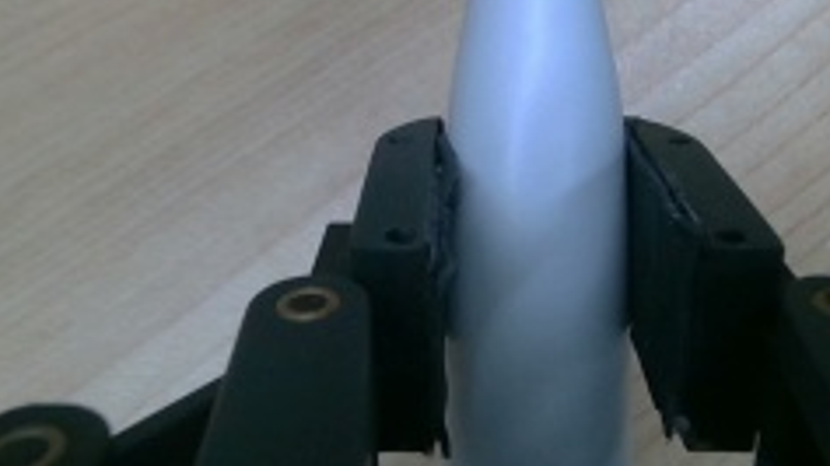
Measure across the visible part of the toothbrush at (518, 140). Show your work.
True span ≈ 2.1 cm
Endpoints: (448, 142), (620, 139)
Span in pixels = √((620 - 448)² + (142 - 139)²) = 172 px
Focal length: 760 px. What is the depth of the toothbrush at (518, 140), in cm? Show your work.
Depth = focal length × true span / span in pixels = 760 × 2.1 / 172 = 9.3 cm
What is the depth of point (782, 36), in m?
0.16
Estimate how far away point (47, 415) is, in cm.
6.2
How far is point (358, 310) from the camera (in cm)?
7.1
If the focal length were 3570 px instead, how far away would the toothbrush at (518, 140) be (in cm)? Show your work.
Depth = focal length × true span / span in pixels = 3570 × 2.1 / 172 = 43.6 cm
